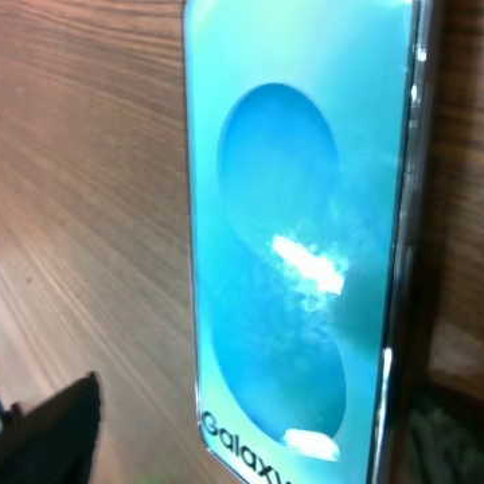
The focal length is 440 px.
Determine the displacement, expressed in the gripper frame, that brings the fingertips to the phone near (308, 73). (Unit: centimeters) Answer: 1 cm to the right, 7 cm up, 2 cm forward
